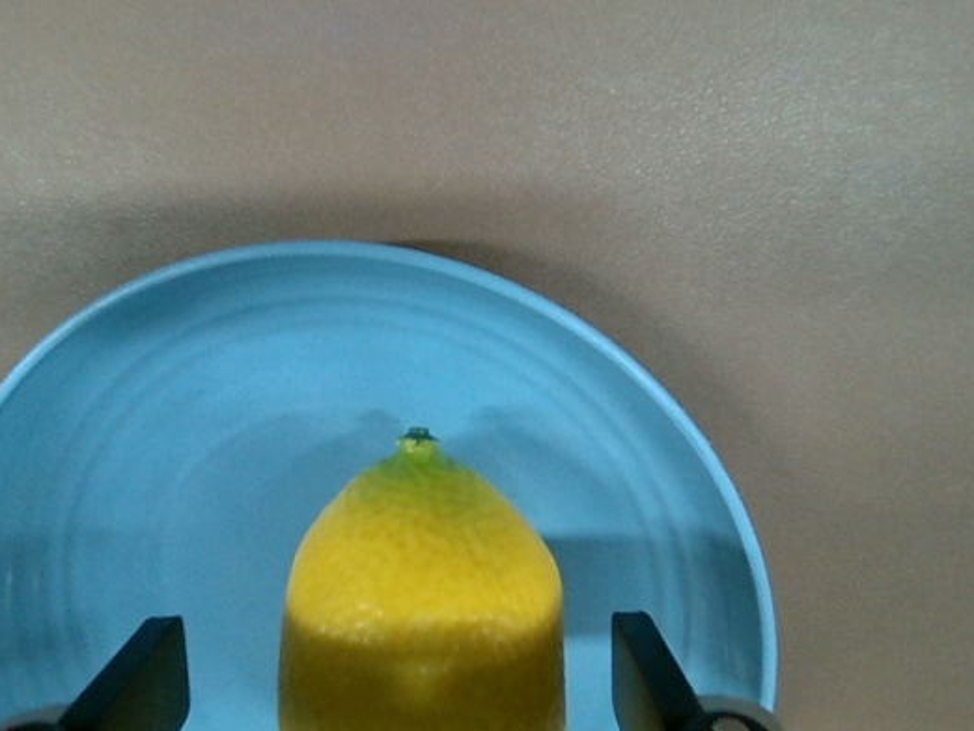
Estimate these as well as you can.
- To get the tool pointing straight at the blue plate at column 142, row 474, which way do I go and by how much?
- 6.7 centimeters left; 2.8 centimeters up
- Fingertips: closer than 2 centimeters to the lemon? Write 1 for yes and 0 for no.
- 0
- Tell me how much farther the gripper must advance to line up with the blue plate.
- 2.3 centimeters
